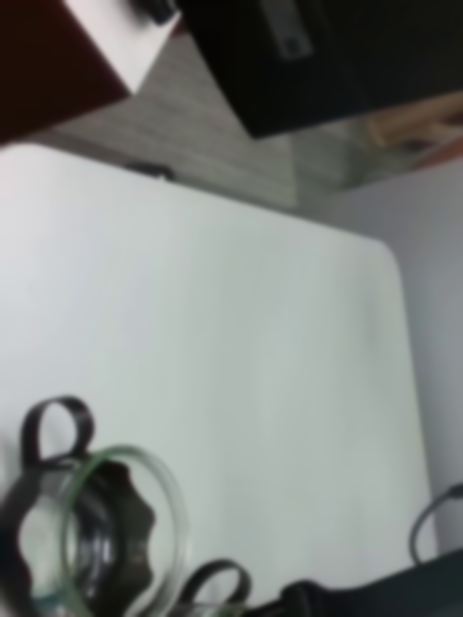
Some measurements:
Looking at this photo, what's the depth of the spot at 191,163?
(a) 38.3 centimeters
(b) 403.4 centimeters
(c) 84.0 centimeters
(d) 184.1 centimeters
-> (d)
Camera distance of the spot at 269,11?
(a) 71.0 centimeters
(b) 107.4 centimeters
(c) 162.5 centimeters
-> (a)
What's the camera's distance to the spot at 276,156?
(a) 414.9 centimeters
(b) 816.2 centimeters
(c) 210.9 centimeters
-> (c)
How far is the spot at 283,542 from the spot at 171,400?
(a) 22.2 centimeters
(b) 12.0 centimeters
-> (b)
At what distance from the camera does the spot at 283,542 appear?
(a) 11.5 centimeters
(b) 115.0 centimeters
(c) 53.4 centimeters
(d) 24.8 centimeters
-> (c)
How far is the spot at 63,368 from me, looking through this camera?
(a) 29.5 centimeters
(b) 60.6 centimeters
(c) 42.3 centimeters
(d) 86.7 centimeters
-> (c)
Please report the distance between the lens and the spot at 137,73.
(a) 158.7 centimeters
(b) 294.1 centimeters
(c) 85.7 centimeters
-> (c)
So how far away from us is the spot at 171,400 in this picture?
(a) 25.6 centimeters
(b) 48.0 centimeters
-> (b)
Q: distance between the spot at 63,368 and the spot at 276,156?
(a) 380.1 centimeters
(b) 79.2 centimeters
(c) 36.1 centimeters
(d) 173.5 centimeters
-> (d)
